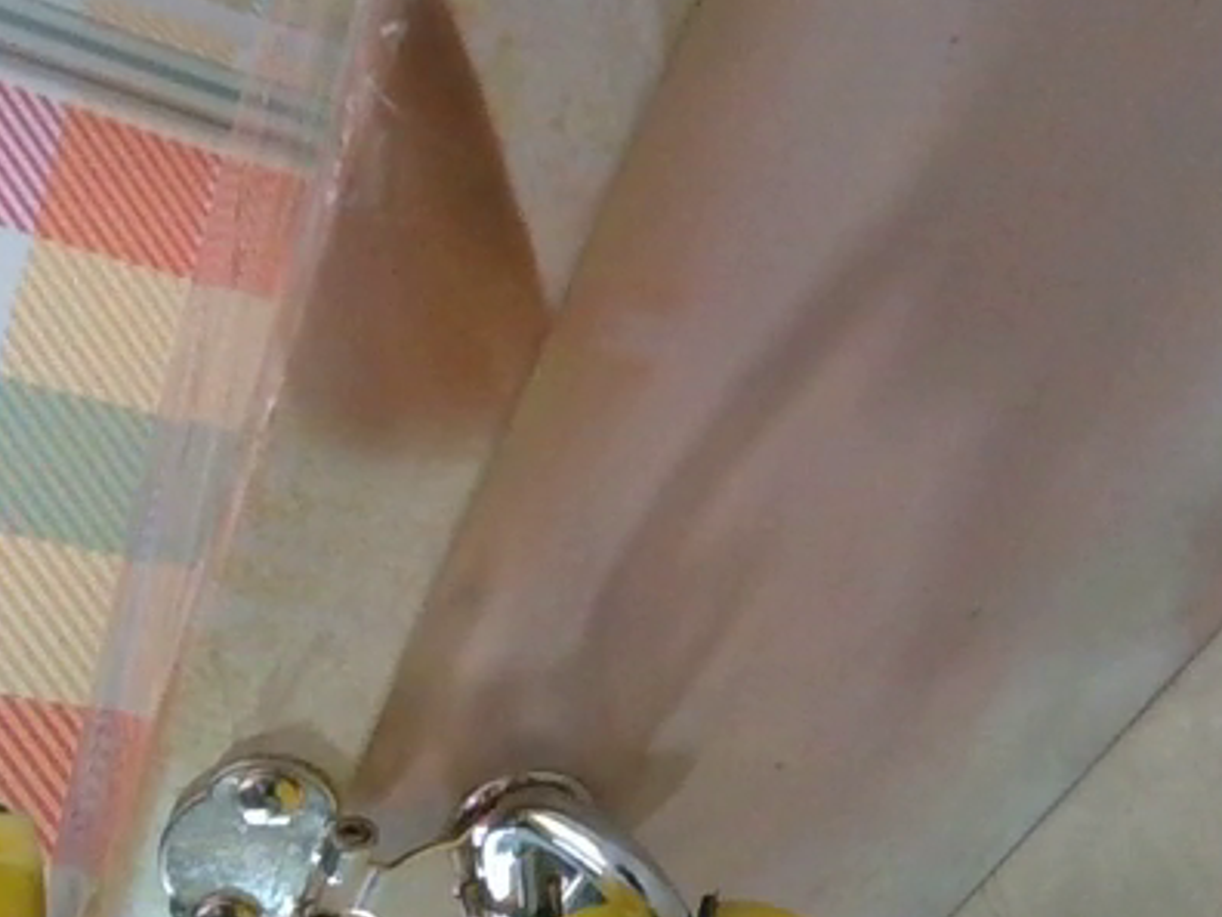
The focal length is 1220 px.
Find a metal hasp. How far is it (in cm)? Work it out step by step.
Location: (266, 866)
Edge pixels: (158, 859), (649, 859)
Span in the image = 649 - 158 = 491 px
Physical span ≈ 3.8 cm
Distance = focal length * physical span / span in the image = 1220 * 3.8 / 491 = 9.4 cm
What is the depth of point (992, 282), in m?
0.080
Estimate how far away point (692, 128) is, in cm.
6.8
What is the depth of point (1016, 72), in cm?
7.1
